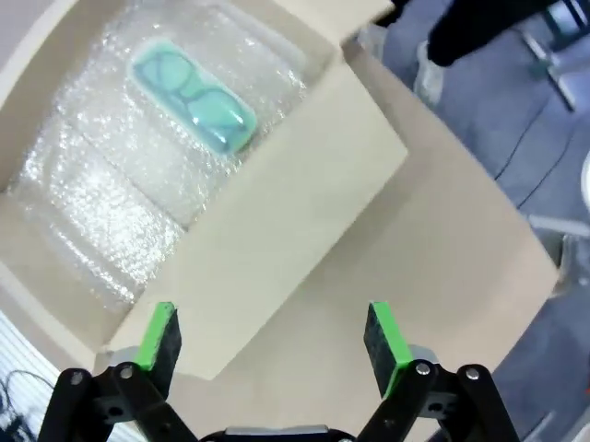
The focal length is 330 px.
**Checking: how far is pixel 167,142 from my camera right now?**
34.0 cm

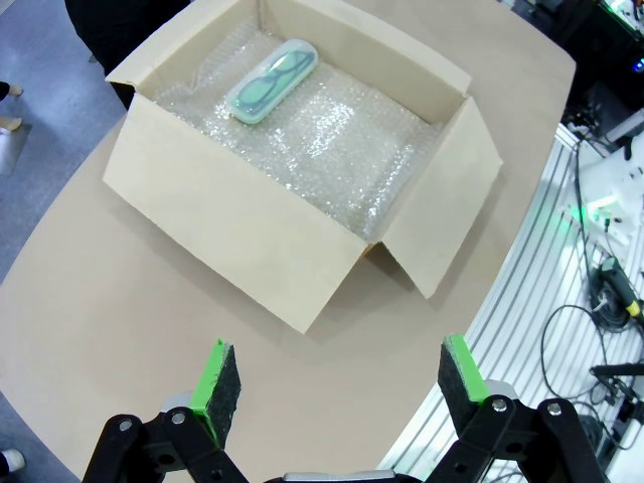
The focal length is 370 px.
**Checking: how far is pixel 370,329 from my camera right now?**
45.2 cm

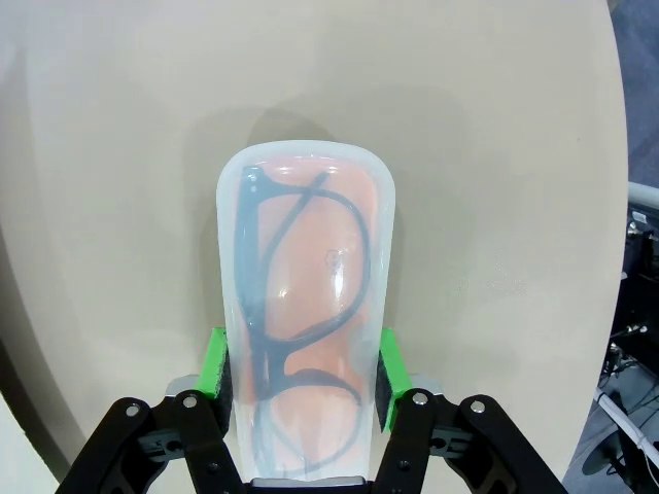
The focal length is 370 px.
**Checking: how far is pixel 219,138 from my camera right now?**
13.9 cm

